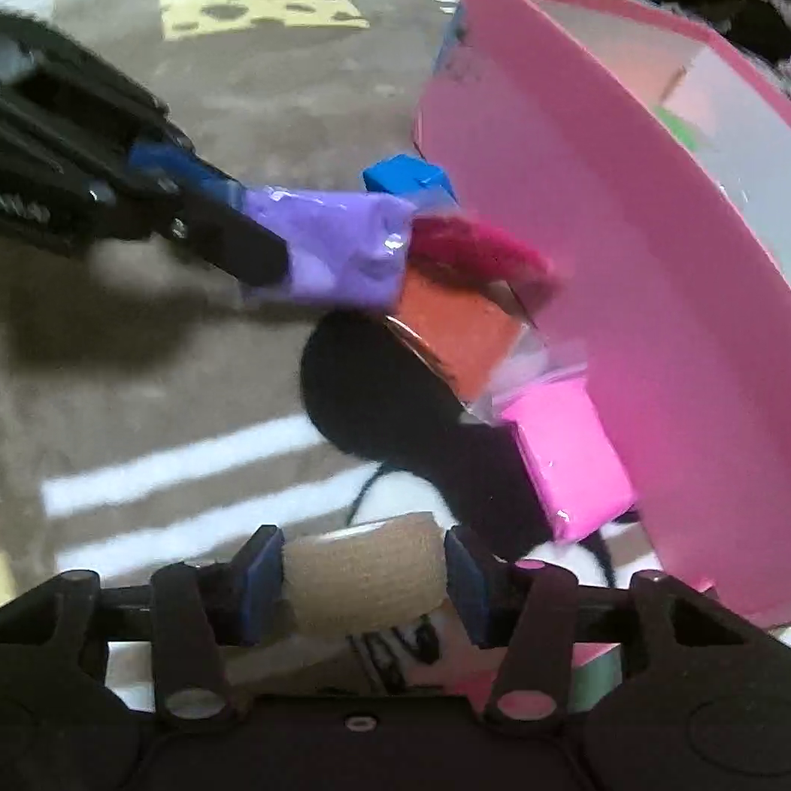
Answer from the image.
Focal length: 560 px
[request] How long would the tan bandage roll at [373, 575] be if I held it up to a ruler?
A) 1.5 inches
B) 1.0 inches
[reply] A
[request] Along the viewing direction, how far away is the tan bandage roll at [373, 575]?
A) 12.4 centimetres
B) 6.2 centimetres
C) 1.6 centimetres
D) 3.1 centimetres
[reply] A
